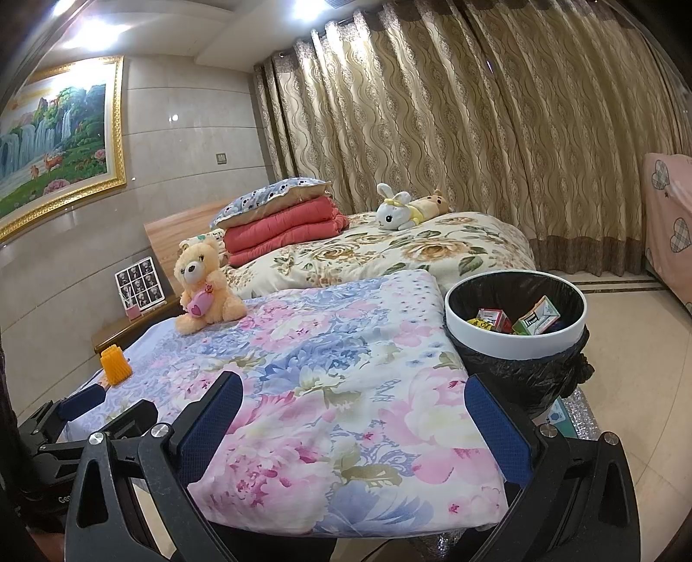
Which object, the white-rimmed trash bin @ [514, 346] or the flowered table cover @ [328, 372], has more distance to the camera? The flowered table cover.
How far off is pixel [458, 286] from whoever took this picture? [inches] Roughly 14.6 inches.
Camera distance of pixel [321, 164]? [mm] Roughly 1801 millimetres.
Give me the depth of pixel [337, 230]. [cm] Roughly 118.9 centimetres.
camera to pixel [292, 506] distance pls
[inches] Roughly 6.1 inches.
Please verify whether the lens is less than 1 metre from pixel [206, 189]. Nope.
